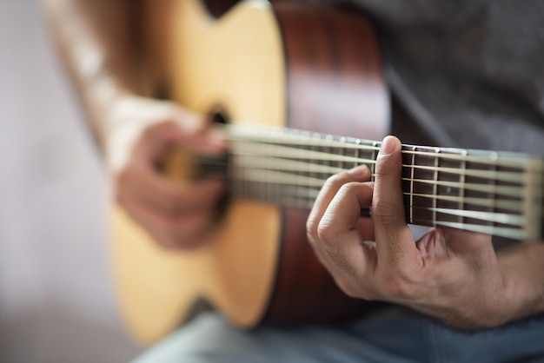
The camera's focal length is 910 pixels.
Say the depth of the fret wire at x=434, y=188. A rough figure will do.
=> 56 centimeters from the camera.
Where along the depth axis is the spot at x=514, y=202, counting from the camera? A rough figure will do.
=> 53 centimeters.
Find the real distance, not the image one, between the spot at x=487, y=48 and the fret wire at x=434, y=188. A rough figure will do.
=> Somewhere around 20 centimeters.
Identify the one closer to the camera: the spot at x=487, y=48 or the spot at x=406, y=236.
=> Going with the spot at x=406, y=236.
Depth estimate for the spot at x=443, y=77, please. A rough figure will do.
=> The spot at x=443, y=77 sits about 78 centimeters away.
Please compute the straight-line distance between the spot at x=514, y=202 and the spot at x=443, y=77. A rough figure will do.
=> Close to 27 centimeters.
